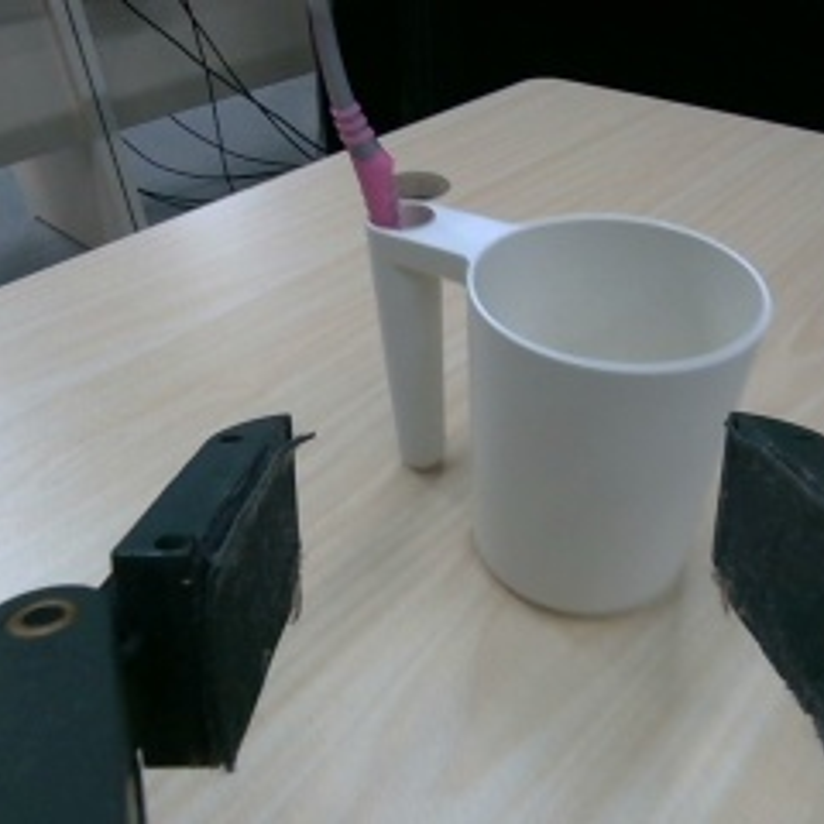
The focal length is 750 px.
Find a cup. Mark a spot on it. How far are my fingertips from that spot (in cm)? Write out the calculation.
Where the fingertips would meet: pixel (513, 462), depth: about 11.4 cm
Cup: pixel (616, 403), depth: about 16.4 cm
Forward = object depth - fingertip depth = 16.4 - 11.4 = 5.0 cm
Right of the fingertips: about 2.7 cm
Down from the fingertips: about -1.0 cm
Total distance = sqrt(forward^2 + right^2 + down^2) = sqrt(5.0^2 + 2.7^2 + (-1.0)^2) = 5.8 cm
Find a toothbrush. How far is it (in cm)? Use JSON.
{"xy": [351, 132], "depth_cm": 20.0}
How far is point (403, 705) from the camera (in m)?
0.203
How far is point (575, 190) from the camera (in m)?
0.468
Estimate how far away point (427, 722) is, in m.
0.199
